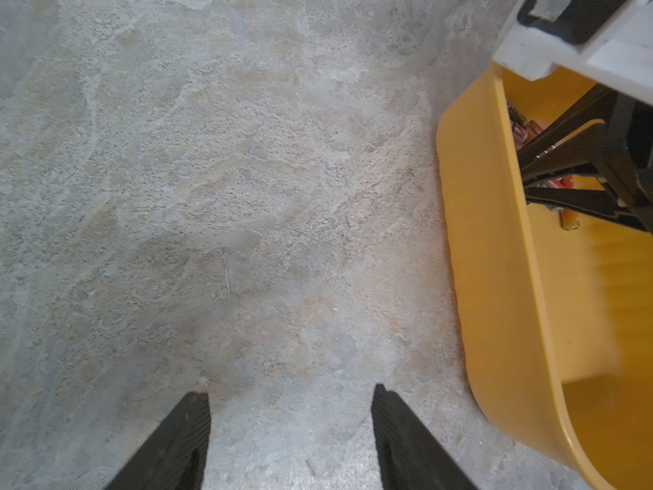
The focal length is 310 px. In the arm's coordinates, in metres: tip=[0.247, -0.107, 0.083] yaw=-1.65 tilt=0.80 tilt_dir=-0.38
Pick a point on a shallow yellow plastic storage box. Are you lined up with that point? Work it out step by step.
Shallow yellow plastic storage box: at (604, 334)
Spot straight below the gripper: (255, 366)
Error right in the image ≈ 0.265 m
Error up in the image ≈ 0.010 m
Image right, in the arm's axes = (cos(yaw), sin(yaw)) = (cos(-1.65), sin(-1.65)) = (-0.079, -0.997)
Image up, in the arm's axes = (-sin(yaw), cos(yaw)) = (0.997, -0.079)
Move = error right * image right + error up * image up = 0.265 * (-0.079, -0.997) + 0.010 * (0.997, -0.079) = (-0.011, -0.265) m
Goal = tip + move = (0.247, -0.107) + (-0.011, -0.265) = (0.236, -0.372) m
Distance to move = sqrt((-0.011)^2 + (-0.265)^2) = 0.265 m
Lined up (within 0.02 m)? 0.265 >= 0.02, so no
